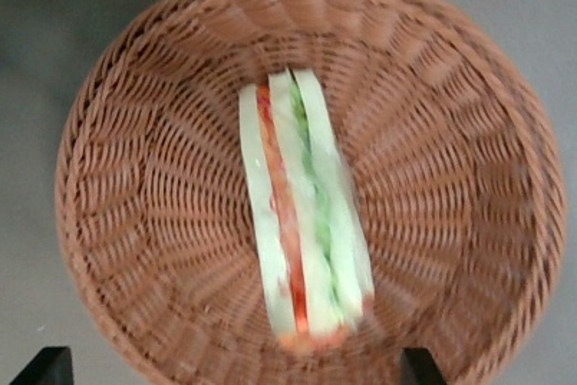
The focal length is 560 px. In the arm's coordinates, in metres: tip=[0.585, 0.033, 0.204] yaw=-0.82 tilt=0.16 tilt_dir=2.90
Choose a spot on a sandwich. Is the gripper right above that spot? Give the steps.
Sandwich: pixel (303, 211)
Going straight down, the gripper lands at: (287, 224)
Error right in the image ~ 0.008 m
Error up in the image ~ 0.005 m
Image right, in the arm's axes = (cos(yaw), sin(yaw)) = (cos(-0.82), sin(-0.82)) = (0.682, -0.731)
Image up, in the arm's axes = (-sin(yaw), cos(yaw)) = (0.731, 0.682)
Move = error right * image right + error up * image up = 0.008 * (0.682, -0.731) + 0.005 * (0.731, 0.682) = (0.009, -0.002) m
New position = tip + move = (0.585, 0.033) + (0.009, -0.002) = (0.594, 0.031) m
Length of the move = sqrt(0.009**2 + (-0.002)**2) = 0.009 m
Lined up (within 0.02 m)? 0.009 < 0.02, so yes
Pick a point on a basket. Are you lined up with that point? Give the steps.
Basket: pixel (137, 256)
Going straight down, the gripper lands at: (287, 224)
Error right in the image ~ -0.114 m
Error up in the image ~ -0.055 m
Image right, in the arm's axes = (cos(yaw), sin(yaw)) = (cos(-0.82), sin(-0.82)) = (0.682, -0.731)
Image up, in the arm's axes = (-sin(yaw), cos(yaw)) = (0.731, 0.682)
Move = error right * image right + error up * image up = -0.114 * (0.682, -0.731) + (-0.055) * (0.731, 0.682) = (-0.118, 0.046) m
New position = tip + move = (0.585, 0.033) + (-0.118, 0.046) = (0.467, 0.079) m
Length of the move = sqrt((-0.118)**2 + 0.046**2) = 0.127 m
Lined up (within 0.02 m)? 0.127 >= 0.02, so no
